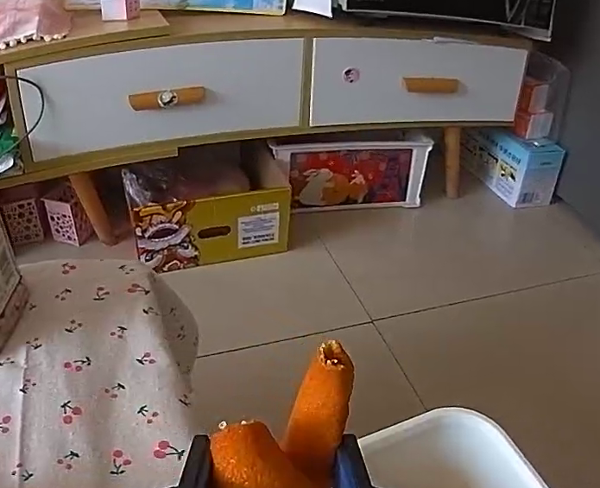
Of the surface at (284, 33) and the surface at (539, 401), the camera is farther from the surface at (284, 33).
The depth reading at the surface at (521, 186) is forty-six inches.
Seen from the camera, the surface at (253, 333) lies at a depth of thirty-two inches.
